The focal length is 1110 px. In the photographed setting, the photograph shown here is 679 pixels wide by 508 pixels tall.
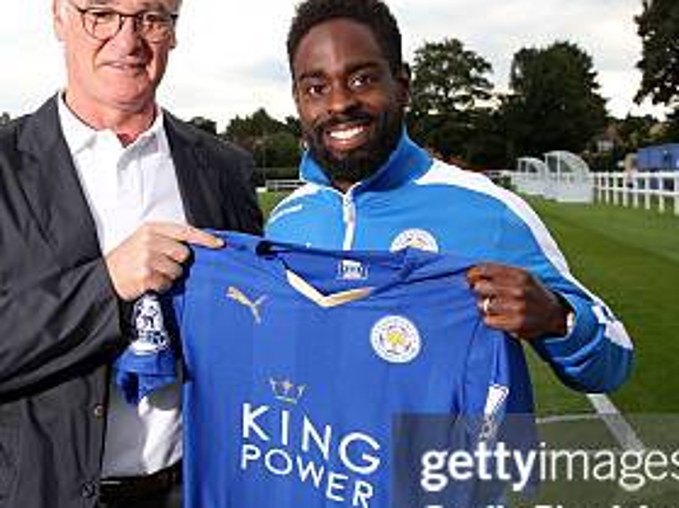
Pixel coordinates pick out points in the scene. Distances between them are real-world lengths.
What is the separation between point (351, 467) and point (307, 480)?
0.33 feet

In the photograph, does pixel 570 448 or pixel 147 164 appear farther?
pixel 570 448

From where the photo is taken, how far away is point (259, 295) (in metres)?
2.36

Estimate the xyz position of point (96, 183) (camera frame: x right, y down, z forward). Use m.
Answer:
(-0.56, -0.16, 2.52)

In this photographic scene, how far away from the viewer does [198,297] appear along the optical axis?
2.37 metres

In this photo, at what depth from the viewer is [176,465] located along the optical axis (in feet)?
8.23

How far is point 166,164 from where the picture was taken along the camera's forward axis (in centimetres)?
262

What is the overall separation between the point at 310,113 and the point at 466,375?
67 centimetres

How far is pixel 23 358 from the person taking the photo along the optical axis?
6.87 ft

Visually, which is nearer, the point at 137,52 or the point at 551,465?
the point at 137,52

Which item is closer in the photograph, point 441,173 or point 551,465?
point 441,173

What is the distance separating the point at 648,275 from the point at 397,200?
13.9 meters

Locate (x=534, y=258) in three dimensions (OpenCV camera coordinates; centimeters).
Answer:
(40, 1, 233)

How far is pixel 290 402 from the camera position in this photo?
2343mm

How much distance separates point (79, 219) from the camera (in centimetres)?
237

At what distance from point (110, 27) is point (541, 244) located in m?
1.03

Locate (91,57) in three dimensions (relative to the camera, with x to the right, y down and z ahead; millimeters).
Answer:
(-545, -432, 2436)

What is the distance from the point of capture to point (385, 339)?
2.30m

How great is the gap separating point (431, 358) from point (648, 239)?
21018mm

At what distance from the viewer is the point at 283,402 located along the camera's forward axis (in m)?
2.34

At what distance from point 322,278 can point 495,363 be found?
405 millimetres
